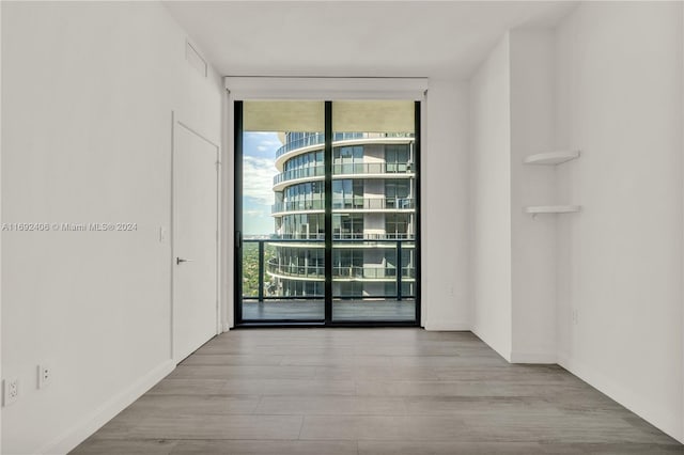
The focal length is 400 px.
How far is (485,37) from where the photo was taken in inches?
134

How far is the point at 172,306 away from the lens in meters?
3.02

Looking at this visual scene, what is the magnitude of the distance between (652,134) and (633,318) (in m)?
1.05

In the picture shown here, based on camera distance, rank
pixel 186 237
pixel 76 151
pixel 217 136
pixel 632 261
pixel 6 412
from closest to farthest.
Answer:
1. pixel 6 412
2. pixel 76 151
3. pixel 632 261
4. pixel 186 237
5. pixel 217 136

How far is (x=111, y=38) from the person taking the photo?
7.46 feet

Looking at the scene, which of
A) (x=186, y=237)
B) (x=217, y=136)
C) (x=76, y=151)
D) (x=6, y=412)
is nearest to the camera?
(x=6, y=412)

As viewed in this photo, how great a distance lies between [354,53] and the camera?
3.67 m

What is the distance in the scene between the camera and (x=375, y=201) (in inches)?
178

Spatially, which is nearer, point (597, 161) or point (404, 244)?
point (597, 161)

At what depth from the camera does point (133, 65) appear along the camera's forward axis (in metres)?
2.49

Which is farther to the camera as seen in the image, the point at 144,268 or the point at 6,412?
the point at 144,268

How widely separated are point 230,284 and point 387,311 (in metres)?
1.76

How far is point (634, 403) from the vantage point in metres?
2.32

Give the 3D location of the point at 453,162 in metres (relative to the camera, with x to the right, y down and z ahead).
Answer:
(1.19, -0.69, 4.30)

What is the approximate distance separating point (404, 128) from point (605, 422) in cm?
325

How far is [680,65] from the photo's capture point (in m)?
2.04

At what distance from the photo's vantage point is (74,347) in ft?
6.42

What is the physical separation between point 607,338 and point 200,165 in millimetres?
3401

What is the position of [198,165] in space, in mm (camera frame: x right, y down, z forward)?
(-1276, -555, 3590)

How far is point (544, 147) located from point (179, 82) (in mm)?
2925

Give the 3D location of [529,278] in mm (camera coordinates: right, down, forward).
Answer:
(1490, 403, 3213)

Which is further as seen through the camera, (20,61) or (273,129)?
(273,129)

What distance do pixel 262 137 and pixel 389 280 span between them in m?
2.15
